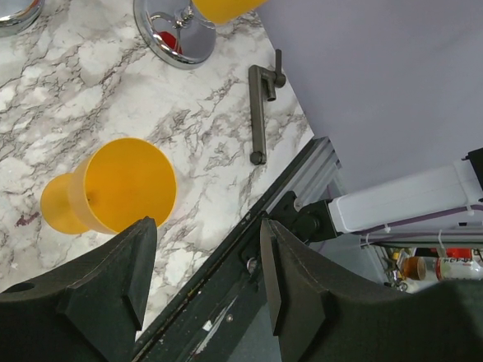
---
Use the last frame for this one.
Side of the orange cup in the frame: left.
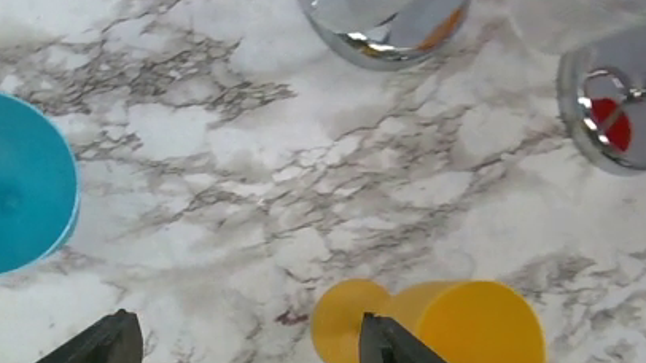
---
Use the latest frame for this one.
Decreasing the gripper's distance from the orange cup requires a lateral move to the right.
